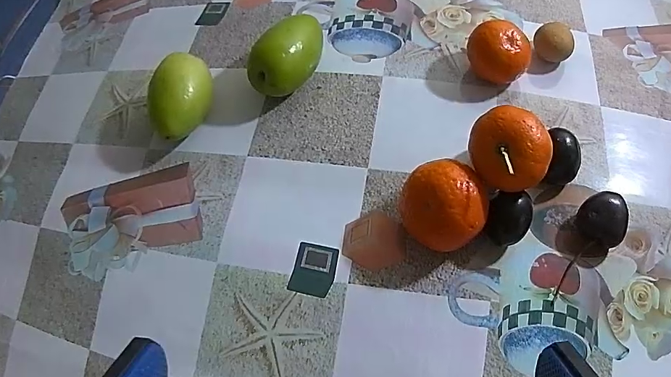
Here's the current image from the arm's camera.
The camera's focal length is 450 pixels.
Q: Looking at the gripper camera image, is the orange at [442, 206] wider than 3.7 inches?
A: nope
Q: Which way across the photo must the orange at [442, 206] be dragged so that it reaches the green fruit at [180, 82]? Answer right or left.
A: left
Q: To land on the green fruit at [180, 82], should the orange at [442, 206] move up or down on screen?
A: up
